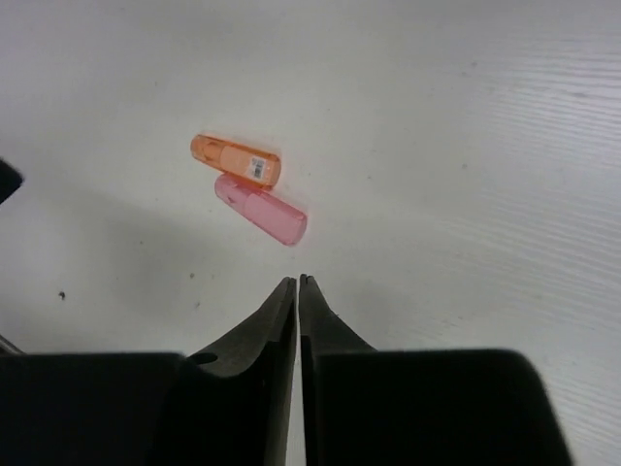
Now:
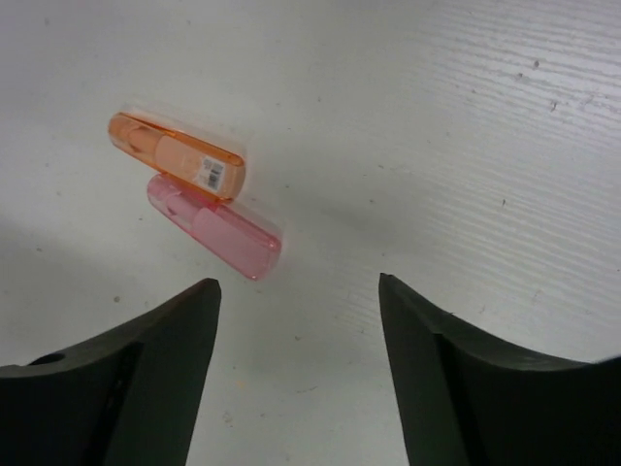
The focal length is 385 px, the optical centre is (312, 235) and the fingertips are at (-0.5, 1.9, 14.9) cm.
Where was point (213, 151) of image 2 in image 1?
[258, 152]
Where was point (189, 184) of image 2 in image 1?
[242, 178]
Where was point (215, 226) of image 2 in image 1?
[260, 207]
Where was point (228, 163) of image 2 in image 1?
[268, 159]
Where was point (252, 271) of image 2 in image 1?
[287, 239]
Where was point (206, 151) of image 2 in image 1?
[253, 153]
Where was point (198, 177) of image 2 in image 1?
[247, 171]
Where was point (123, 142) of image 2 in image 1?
[200, 154]
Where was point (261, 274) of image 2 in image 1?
[293, 240]
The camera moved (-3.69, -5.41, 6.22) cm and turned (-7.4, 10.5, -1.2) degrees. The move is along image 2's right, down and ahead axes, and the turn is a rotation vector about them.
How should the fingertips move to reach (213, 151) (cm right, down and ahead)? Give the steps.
In image 1: (258, 152)
Lens distortion: small
With the camera's turn undone = (258, 152) rotated by (7.4, -10.5, 1.2) degrees = (182, 91)
Shift in y = 91 − 151 = -60 px
Pixels from centre = 91 − 235 = -144 px
Depth = (focal length × move down − pixels from centre × move ahead) ÷ shift = (385 × (-5.41) − (-144) × 6.22) ÷ (-60) = (-2082.85 − (-895.68)) ÷ (-60) = -1187.17 ÷ (-60) = 19.8 cm
Right of the camera = (x − centre x) × depth ÷ focal length = (213 − 312) × 19.8 ÷ 385 = -5.1 cm
Down from the camera = (y − centre y) × depth ÷ focal length = (151 − 235) × 19.8 ÷ 385 = -4.3 cm
From the fingertips = (right, down, depth) − fingertips = (-5.1, -4.3, 19.8) − (-0.5, 1.9, 14.9) = (-4.6, -6.2, 4.9) cm
Would the fingertips close on that exact spot? no
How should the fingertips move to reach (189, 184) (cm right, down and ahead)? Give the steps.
In image 1: (242, 178)
Lens distortion: small
With the camera's turn undone = (242, 178) rotated by (7.4, -10.5, 1.2) degrees = (164, 119)
Shift in y = 119 − 184 = -65 px
Pixels from centre = 119 − 235 = -116 px
Depth = (focal length × move down − pixels from centre × move ahead) ÷ shift = (385 × (-5.41) − (-116) × 6.22) ÷ (-65) = (-2082.85 − (-721.52)) ÷ (-65) = -1361.33 ÷ (-65) = 20.9 cm
Right of the camera = (x − centre x) × depth ÷ focal length = (189 − 312) × 20.9 ÷ 385 = -6.7 cm
Down from the camera = (y − centre y) × depth ÷ focal length = (184 − 235) × 20.9 ÷ 385 = -2.8 cm
From the fingertips = (right, down, depth) − fingertips = (-6.7, -2.8, 20.9) − (-0.5, 1.9, 14.9) = (-6.2, -4.7, 6.0) cm
Would the fingertips close on that exact spot? no
